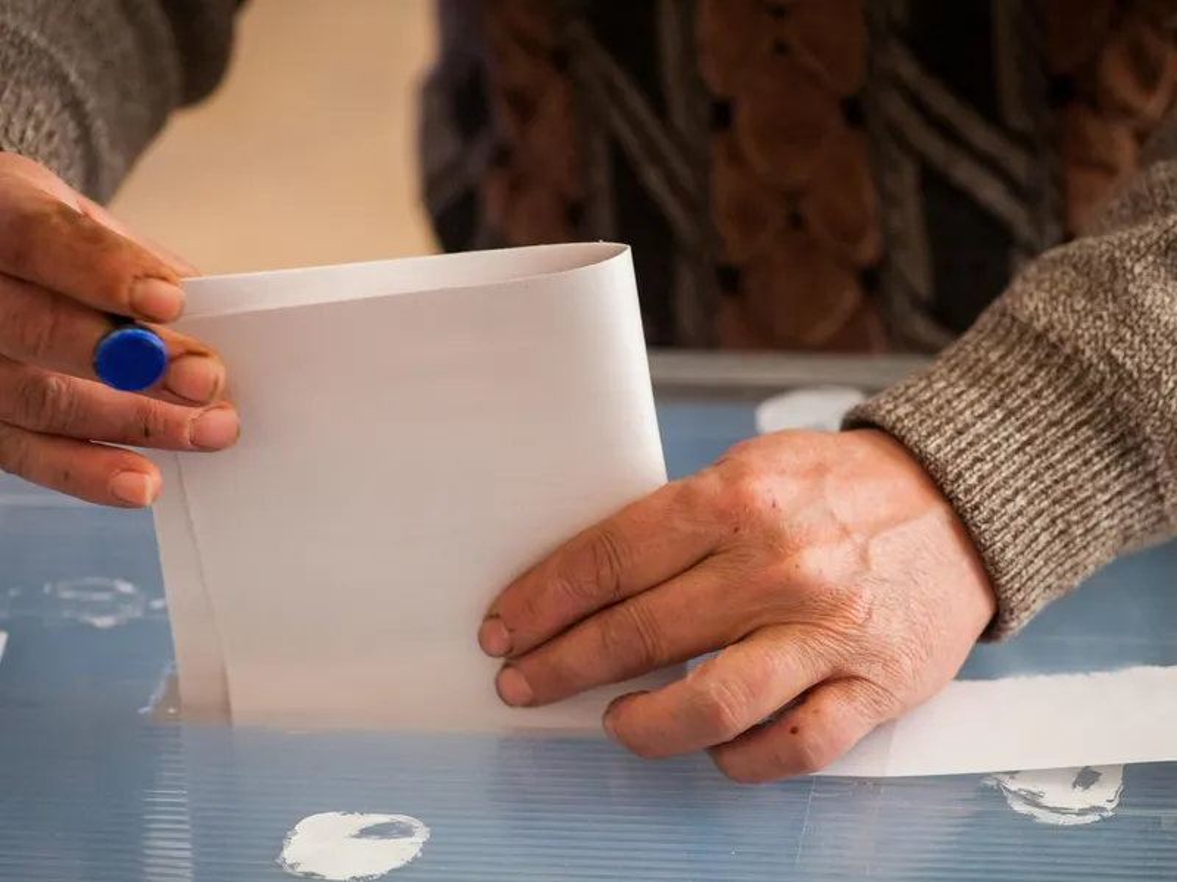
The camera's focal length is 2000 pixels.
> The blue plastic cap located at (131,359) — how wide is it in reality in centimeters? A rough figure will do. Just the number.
2
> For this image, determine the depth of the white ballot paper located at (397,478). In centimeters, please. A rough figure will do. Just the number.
59
